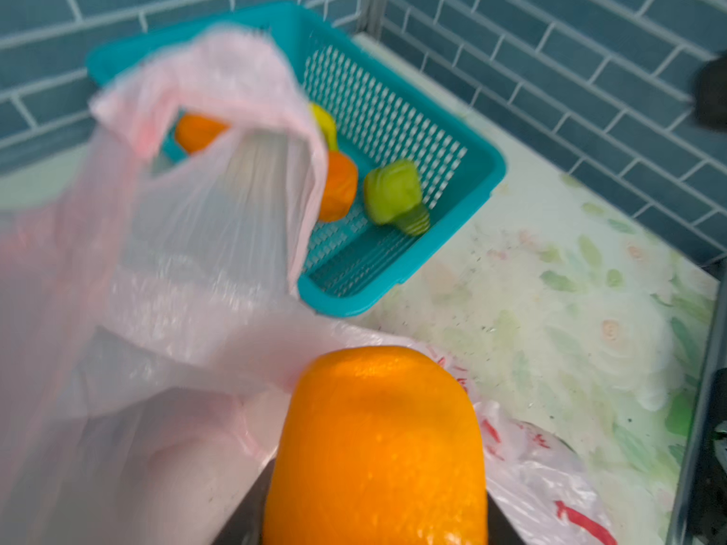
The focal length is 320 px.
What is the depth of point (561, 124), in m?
0.545
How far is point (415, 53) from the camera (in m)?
0.649
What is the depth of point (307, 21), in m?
0.401
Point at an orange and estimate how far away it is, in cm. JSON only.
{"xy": [342, 178], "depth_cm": 35.3}
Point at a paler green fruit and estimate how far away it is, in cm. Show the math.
Pixel: (392, 193)
Endpoints: (385, 165), (402, 231)
Size in pixels = √((402 − 385)² + (231 − 165)²) = 68 px
True size ≈ 7.4 cm
Distance = focal length × true size ÷ size in pixels = 320 × 7.4 ÷ 68 = 34.8 cm
